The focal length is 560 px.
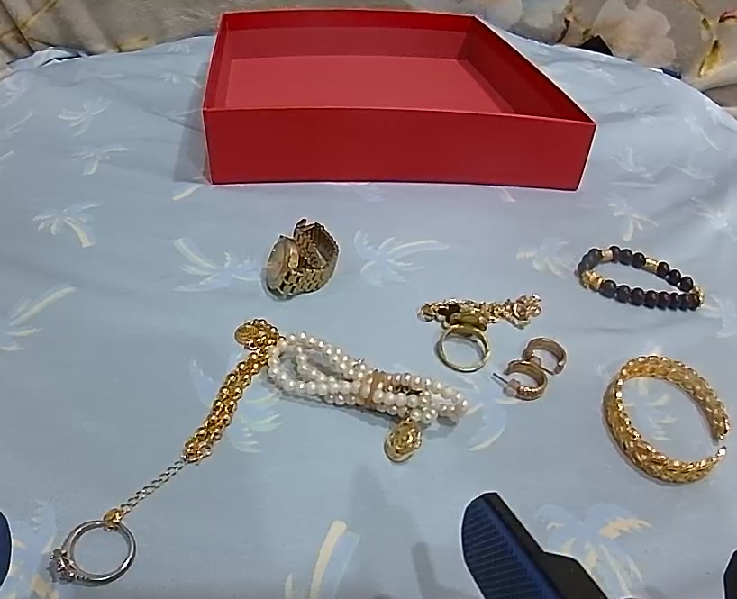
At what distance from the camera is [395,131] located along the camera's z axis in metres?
0.307

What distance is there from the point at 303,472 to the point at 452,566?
54 millimetres

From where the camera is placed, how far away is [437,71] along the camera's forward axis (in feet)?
1.594

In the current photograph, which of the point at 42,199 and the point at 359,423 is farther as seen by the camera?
the point at 42,199

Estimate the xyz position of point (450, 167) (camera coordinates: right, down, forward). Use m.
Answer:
(0.052, -0.079, 0.328)

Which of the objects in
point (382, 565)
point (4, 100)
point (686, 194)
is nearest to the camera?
point (382, 565)

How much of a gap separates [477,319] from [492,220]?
0.099 metres

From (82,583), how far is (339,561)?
2.82 inches

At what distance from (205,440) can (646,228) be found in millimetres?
293

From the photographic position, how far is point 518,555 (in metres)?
0.091

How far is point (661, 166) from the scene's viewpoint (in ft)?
1.383

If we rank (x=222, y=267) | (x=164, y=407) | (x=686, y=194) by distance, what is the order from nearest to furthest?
(x=164, y=407), (x=222, y=267), (x=686, y=194)

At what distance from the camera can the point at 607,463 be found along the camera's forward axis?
0.577ft

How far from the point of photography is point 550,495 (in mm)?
164

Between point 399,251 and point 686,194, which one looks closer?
point 399,251

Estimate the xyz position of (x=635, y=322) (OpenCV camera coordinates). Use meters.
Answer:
(0.128, 0.009, 0.242)

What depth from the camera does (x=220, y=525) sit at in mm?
144

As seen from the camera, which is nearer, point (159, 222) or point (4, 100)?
point (159, 222)

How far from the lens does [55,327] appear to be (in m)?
0.200

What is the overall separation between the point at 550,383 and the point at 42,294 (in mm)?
218

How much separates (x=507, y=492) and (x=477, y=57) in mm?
435

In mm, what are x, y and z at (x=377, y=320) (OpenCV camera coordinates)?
(4, 8, 224)

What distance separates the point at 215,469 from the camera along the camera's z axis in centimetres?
15.8
